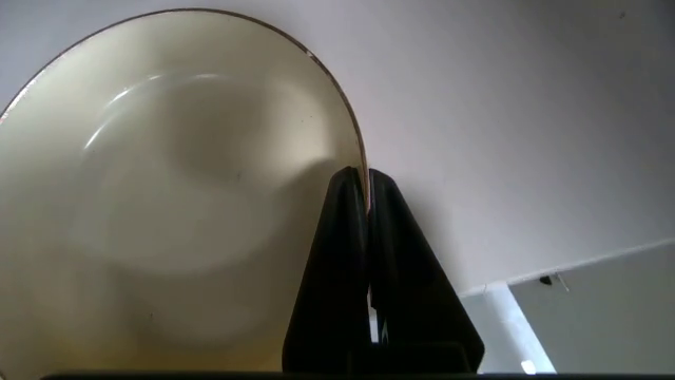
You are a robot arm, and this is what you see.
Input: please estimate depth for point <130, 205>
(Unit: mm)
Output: 162
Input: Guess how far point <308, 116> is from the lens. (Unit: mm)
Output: 150
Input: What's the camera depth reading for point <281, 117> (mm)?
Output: 155
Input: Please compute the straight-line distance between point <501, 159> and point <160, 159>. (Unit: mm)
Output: 156
